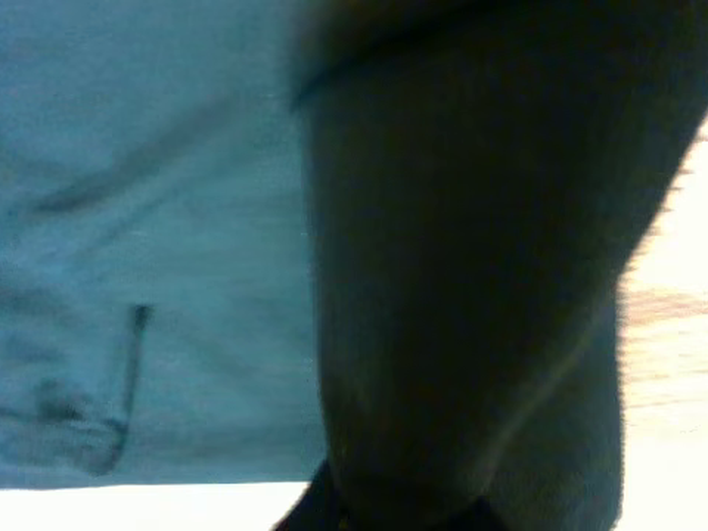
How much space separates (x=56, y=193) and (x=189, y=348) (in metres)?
0.070

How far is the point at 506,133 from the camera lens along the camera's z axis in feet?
0.405

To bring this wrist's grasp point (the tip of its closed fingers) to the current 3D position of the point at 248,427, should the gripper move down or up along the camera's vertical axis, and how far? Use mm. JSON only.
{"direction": "down", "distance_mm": 31}

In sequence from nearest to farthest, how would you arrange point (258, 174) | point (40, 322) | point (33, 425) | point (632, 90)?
point (632, 90) → point (258, 174) → point (40, 322) → point (33, 425)

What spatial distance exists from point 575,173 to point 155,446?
19.6 centimetres

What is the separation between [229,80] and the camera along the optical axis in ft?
0.466

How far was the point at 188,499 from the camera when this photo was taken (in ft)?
0.724

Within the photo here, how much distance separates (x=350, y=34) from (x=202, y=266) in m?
0.092

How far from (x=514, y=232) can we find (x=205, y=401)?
14.0 cm

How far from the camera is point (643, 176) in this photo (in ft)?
0.437

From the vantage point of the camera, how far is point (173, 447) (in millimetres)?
209

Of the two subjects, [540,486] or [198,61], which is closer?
[198,61]

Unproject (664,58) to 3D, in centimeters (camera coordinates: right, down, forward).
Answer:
(8.3, -5.5, 12.0)

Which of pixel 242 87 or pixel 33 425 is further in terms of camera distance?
pixel 33 425

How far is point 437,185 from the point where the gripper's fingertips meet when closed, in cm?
6.5

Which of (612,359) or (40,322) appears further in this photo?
(40,322)

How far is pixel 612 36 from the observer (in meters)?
0.118

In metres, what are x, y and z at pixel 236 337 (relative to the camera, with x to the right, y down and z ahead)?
(-0.044, 0.027, 0.184)

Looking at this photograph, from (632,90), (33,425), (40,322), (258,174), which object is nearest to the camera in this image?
(632,90)

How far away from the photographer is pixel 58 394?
20.0 cm

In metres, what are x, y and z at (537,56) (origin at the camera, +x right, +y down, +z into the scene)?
(0.047, -0.054, 0.119)

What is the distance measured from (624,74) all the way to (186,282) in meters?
0.154

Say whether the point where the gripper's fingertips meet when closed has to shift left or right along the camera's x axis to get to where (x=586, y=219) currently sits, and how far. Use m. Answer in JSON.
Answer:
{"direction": "right", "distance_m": 0.060}

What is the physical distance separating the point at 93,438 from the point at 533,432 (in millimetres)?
178

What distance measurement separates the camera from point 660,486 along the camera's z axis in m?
0.169

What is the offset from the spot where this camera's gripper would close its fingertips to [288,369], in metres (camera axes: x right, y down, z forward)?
(-0.032, 0.005, 0.090)

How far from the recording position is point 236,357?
0.615 feet
